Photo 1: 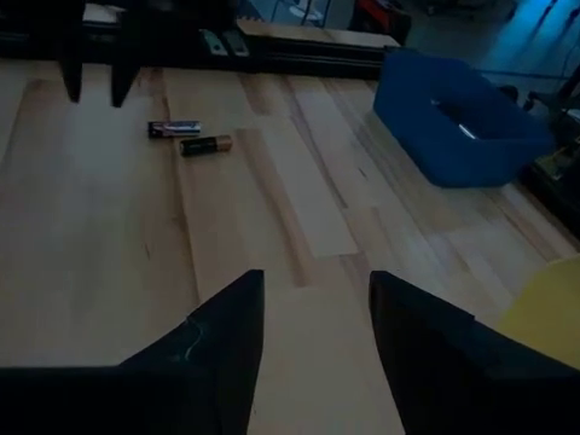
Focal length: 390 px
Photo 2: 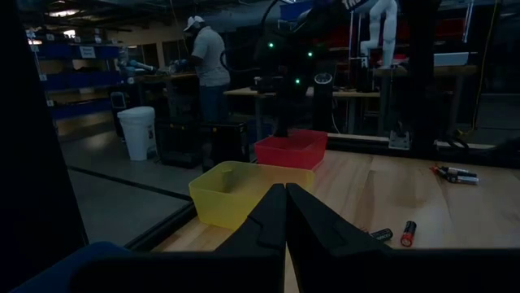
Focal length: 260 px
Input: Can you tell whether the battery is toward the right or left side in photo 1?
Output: Left
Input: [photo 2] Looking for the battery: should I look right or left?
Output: Right
